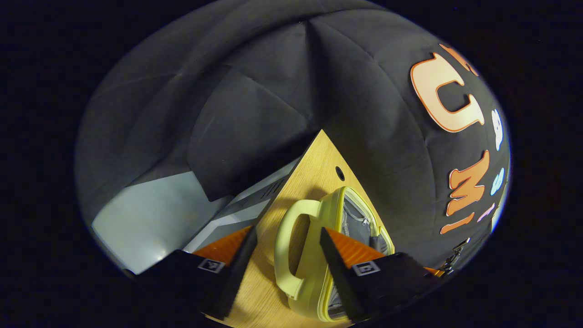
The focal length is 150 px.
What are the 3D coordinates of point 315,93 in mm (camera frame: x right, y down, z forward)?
(90, -303, 464)

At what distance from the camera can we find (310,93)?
1.530 feet

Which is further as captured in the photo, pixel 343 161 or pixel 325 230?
pixel 343 161

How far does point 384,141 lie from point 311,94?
1.112 feet

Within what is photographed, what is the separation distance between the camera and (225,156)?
2.091 ft

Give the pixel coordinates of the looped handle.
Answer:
(291, 246)

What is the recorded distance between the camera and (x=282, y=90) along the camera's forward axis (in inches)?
18.02

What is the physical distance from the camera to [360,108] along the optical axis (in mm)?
434

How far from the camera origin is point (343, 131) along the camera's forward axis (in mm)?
535

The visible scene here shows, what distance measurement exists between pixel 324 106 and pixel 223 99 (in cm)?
37.6

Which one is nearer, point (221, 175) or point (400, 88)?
point (400, 88)

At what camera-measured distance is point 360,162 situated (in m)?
0.574

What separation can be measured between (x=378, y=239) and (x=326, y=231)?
0.881 ft

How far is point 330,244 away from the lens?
109mm

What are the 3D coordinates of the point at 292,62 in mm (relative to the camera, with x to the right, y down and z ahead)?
(4, -408, 378)

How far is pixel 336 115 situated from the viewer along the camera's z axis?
0.500 m

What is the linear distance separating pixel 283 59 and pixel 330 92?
0.707 ft

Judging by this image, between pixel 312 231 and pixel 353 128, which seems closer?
pixel 312 231
